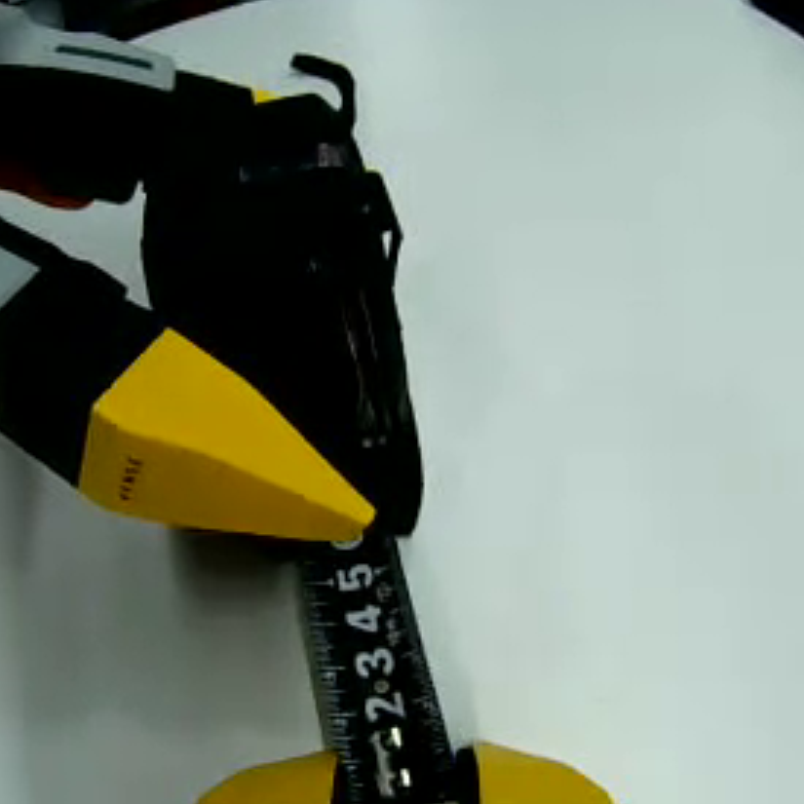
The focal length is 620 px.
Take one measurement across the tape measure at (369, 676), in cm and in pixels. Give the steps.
True span ≈ 2.1 cm
Edge pixels: (317, 691), (424, 661)
Span in the image = sqrt((424 - 317)^2 + (691 - 661)^2) = 111 px
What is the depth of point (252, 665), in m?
0.138
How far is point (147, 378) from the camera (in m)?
0.096
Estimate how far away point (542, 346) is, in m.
0.175
